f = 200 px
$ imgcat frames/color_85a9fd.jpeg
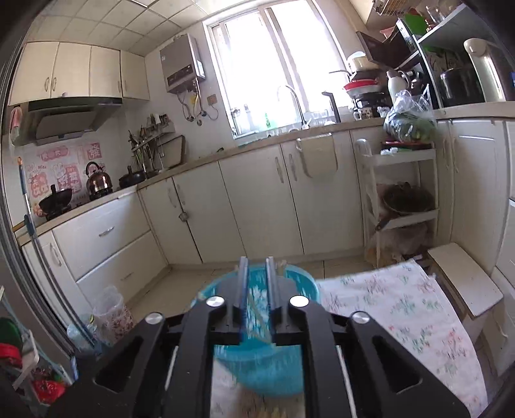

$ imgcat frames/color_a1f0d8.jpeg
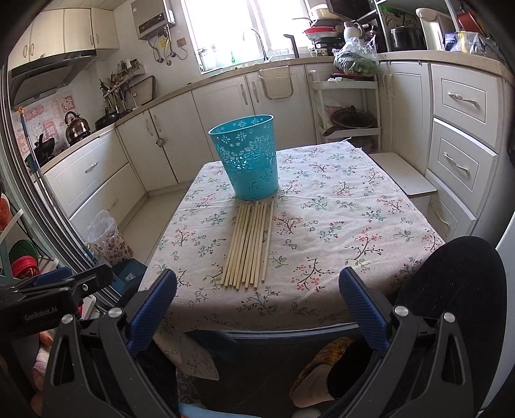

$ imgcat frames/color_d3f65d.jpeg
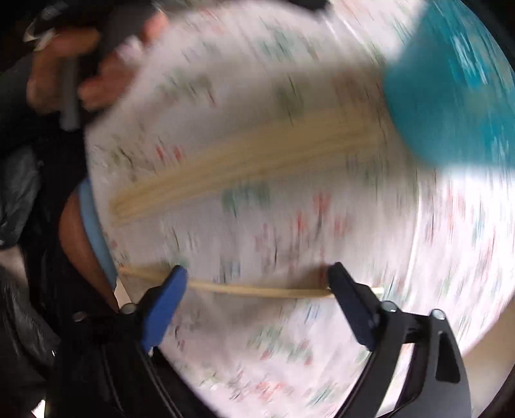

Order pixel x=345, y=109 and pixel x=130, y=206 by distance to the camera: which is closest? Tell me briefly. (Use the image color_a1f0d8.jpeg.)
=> Comparing pixel x=345, y=109 with pixel x=130, y=206, the nearer to the camera is pixel x=345, y=109.
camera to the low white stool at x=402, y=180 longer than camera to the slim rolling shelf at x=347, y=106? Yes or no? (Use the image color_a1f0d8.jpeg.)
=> no
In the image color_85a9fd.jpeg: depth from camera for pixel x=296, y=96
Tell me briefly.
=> The z-distance from the camera to pixel x=296, y=96 is 1358 mm.
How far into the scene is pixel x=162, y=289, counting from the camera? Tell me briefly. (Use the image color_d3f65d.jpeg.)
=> From where the picture was taken, pixel x=162, y=289 is about 90 mm away.
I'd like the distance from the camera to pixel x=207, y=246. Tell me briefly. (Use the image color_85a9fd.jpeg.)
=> The distance from the camera to pixel x=207, y=246 is 1358 mm.
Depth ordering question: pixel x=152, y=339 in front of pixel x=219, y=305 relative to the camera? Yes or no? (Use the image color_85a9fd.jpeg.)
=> yes
